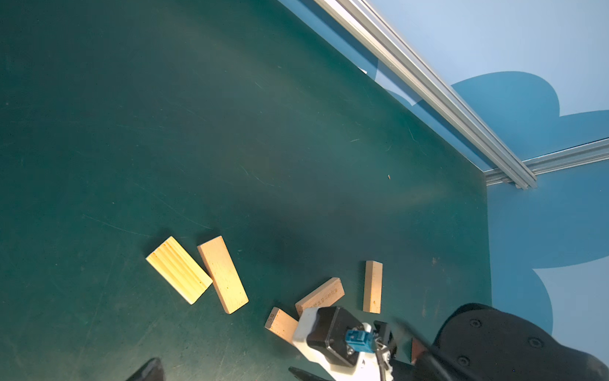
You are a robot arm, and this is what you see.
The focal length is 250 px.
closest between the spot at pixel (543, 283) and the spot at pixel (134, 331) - the spot at pixel (134, 331)
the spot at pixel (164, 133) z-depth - 10.1 in
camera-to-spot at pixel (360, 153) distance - 17.7 in
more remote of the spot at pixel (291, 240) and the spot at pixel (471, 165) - the spot at pixel (471, 165)
